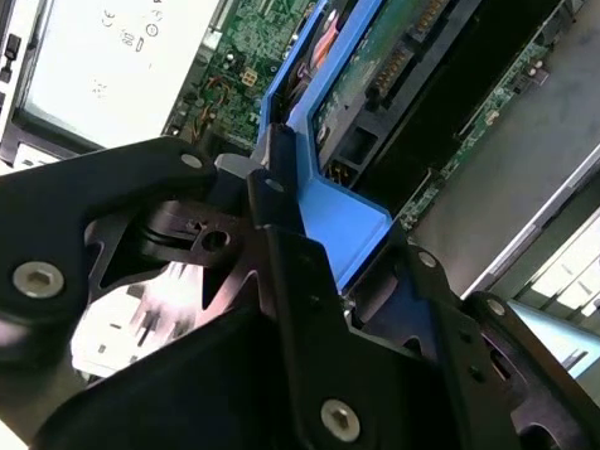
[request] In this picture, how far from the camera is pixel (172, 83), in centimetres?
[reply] Roughly 27.5 centimetres
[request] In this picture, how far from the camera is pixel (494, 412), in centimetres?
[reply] Roughly 8.2 centimetres
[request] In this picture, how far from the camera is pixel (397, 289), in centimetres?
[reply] Roughly 12.3 centimetres
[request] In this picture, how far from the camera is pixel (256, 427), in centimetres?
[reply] Roughly 6.8 centimetres
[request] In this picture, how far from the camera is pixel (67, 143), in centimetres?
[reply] Roughly 28.9 centimetres
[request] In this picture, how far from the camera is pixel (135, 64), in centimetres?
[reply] Roughly 26.8 centimetres
